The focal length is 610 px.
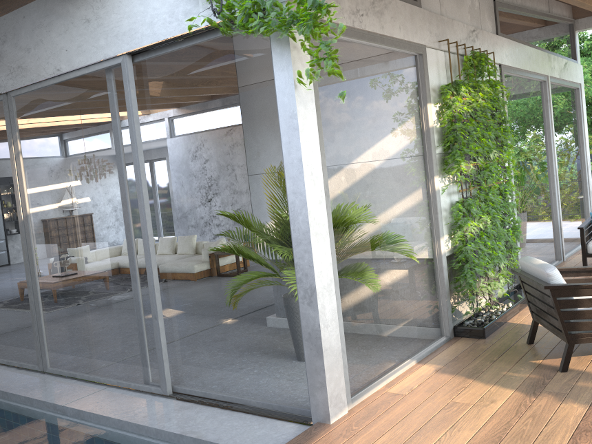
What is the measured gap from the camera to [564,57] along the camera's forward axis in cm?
930

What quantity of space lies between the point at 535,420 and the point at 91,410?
327 cm

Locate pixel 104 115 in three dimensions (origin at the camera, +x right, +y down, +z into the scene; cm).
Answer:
(-157, -87, 503)

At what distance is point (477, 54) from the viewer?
591 cm

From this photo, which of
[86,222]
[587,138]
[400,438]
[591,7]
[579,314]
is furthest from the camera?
[587,138]

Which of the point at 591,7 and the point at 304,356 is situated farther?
the point at 591,7

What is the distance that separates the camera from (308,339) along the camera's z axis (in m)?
4.00

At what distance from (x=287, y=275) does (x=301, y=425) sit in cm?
99

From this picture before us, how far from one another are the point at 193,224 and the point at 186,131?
702 millimetres

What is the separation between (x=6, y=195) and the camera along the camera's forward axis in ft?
20.1

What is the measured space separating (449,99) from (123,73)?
2784 mm

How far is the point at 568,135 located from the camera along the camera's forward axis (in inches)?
369

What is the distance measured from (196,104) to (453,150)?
7.71 feet

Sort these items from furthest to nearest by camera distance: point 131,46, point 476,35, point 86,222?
point 476,35 → point 86,222 → point 131,46

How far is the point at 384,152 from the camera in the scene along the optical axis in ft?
15.7

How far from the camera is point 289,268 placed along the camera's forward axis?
4.15 m

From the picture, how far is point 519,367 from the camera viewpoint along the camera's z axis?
181 inches

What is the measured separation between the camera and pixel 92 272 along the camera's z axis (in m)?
5.40

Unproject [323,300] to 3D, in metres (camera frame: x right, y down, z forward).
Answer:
(0.18, 0.51, 3.96)

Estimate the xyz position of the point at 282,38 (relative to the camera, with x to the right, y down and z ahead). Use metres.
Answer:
(-0.08, -1.16, 3.82)

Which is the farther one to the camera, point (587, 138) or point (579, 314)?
point (587, 138)

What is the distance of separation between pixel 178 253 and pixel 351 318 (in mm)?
1464
